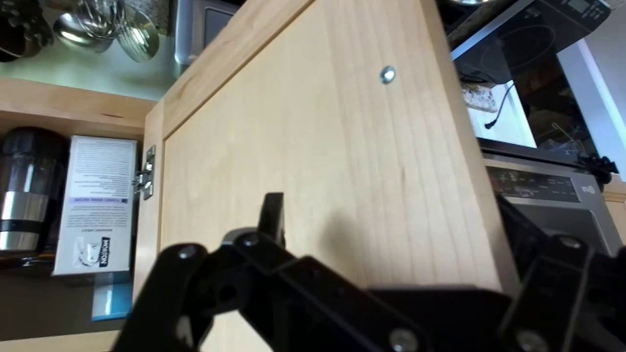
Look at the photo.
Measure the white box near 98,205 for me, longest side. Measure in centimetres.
16.7
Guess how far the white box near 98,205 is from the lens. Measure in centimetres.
42.8
